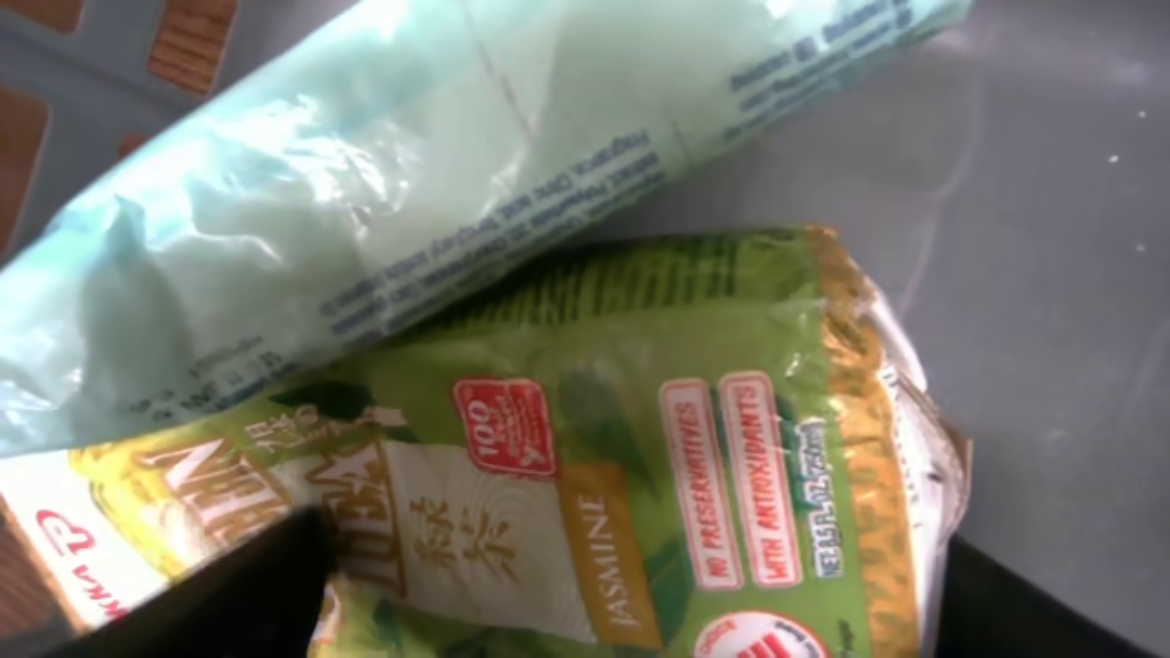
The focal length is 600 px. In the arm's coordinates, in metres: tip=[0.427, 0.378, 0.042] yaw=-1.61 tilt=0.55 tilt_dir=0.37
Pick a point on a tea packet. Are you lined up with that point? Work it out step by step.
Tea packet: pixel (604, 494)
Spot straight below the gripper: (581, 541)
Offset right in the picture ≈ 0.008 m
Offset up in the picture ≈ 0.013 m
Picture right, in the arm's axes = (cos(yaw), sin(yaw)) = (cos(-1.61), sin(-1.61)) = (-0.039, -0.999)
Picture up, in the arm's axes = (-sin(yaw), cos(yaw)) = (0.999, -0.039)
Move = offset right * picture right + offset up * picture up = 0.008 * (-0.039, -0.999) + 0.013 * (0.999, -0.039) = (0.013, -0.008) m
New position = tip + move = (0.427, 0.378) + (0.013, -0.008) = (0.440, 0.370) m
Length of the move = sqrt(0.013^2 + (-0.008)^2) = 0.015 m
Lined up (within 0.02 m)? 0.015 < 0.02, so yes
